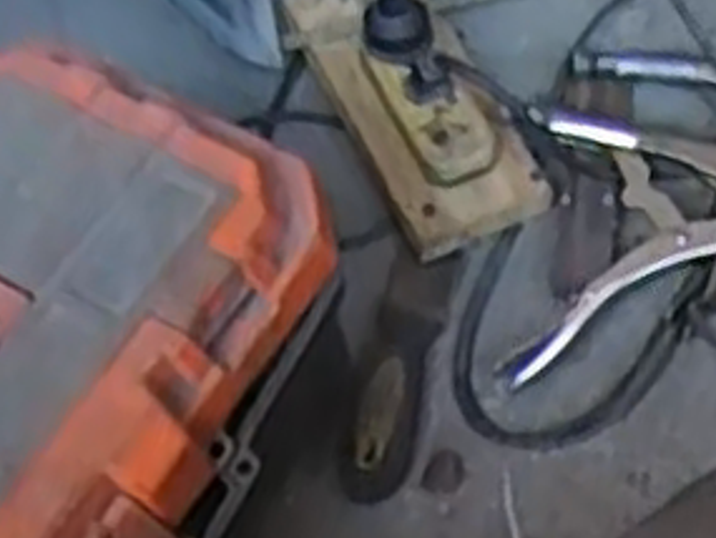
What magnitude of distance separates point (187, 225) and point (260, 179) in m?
0.037

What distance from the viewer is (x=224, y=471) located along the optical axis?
704mm

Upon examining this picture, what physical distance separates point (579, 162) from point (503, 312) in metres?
0.097

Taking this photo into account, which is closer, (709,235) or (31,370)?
(31,370)

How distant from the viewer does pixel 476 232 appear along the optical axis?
35.35 inches

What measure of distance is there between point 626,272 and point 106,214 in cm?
28.5

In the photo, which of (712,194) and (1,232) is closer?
(1,232)

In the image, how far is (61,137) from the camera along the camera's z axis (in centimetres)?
74.2

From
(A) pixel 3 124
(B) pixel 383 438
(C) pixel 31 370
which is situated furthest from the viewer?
(B) pixel 383 438

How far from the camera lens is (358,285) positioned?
904 millimetres

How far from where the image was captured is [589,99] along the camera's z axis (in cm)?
93.0

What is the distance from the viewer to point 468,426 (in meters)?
0.863

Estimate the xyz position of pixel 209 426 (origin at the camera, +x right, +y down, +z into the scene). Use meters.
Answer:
(-0.061, 0.066, 0.702)

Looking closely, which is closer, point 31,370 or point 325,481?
point 31,370

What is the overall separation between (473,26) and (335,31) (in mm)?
84

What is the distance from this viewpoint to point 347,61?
0.953 metres

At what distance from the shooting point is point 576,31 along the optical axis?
98.0cm

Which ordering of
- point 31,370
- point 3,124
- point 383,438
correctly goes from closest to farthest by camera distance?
point 31,370, point 3,124, point 383,438

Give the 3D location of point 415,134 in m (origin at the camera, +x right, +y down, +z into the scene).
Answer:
(0.032, -0.074, 0.906)

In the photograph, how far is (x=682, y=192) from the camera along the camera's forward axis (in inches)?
35.23

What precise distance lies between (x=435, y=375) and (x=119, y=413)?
9.47 inches

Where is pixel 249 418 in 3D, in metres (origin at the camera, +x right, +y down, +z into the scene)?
(-0.045, 0.064, 0.719)

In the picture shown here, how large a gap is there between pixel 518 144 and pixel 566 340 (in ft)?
0.395
